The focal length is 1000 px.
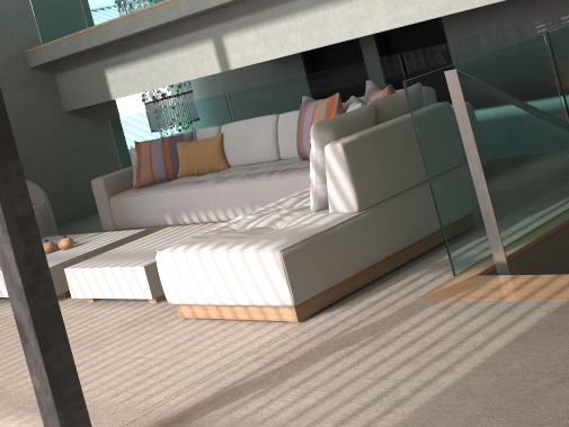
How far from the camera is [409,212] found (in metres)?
5.38

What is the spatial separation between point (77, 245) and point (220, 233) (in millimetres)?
2393

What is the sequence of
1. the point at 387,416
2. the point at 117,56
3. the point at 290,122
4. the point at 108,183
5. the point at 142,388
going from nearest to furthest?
the point at 387,416
the point at 142,388
the point at 290,122
the point at 108,183
the point at 117,56

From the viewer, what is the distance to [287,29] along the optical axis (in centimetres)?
832

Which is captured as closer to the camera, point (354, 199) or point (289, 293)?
point (289, 293)

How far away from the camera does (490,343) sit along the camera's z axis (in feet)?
12.9

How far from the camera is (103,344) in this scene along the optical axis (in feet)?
17.8

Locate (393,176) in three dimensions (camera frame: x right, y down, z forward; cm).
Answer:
(58, -20, 533)

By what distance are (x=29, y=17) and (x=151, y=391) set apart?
7.36 metres

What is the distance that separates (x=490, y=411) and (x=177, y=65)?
667cm

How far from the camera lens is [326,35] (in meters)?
8.05

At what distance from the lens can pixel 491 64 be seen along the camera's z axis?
532cm

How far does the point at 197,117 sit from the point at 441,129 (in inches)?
220

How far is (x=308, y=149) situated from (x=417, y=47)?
2822mm

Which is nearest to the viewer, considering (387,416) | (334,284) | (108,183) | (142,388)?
(387,416)

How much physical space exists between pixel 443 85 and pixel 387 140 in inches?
18.4

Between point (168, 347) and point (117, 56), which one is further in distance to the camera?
point (117, 56)

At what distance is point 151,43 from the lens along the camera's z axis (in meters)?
9.63

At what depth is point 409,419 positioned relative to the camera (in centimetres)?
343

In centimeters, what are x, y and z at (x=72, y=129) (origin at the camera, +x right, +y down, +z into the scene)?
(-239, -94, 1112)

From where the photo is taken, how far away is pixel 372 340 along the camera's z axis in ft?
14.2

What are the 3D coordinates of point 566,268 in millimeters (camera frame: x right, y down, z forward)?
(1486, 281, 5442)

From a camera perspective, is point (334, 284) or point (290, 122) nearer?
point (334, 284)
